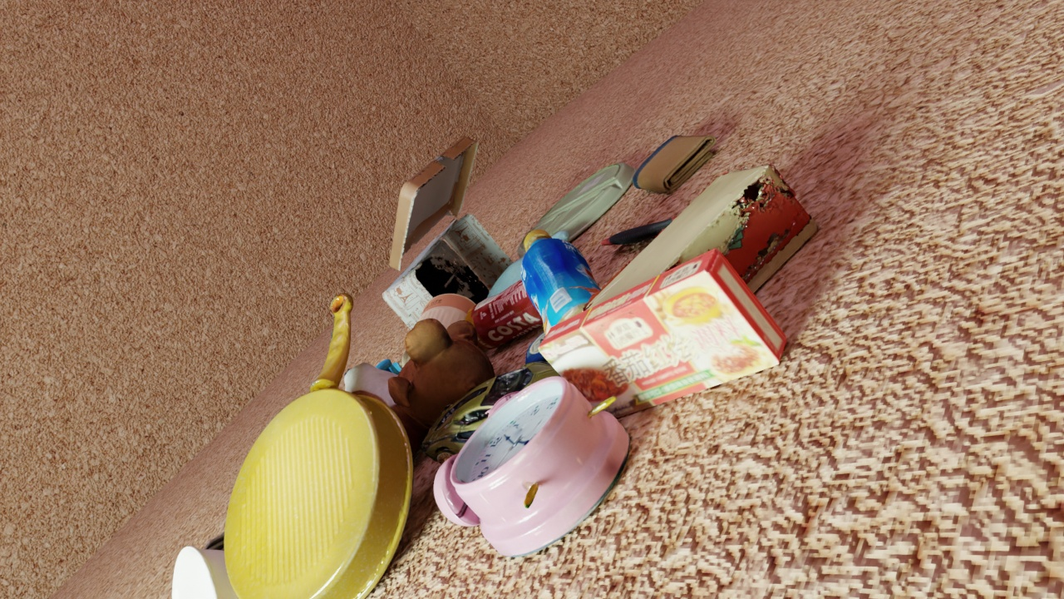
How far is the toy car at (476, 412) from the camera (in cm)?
68.1
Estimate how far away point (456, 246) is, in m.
0.970
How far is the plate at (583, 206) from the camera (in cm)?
118.1
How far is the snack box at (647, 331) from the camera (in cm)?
49.5
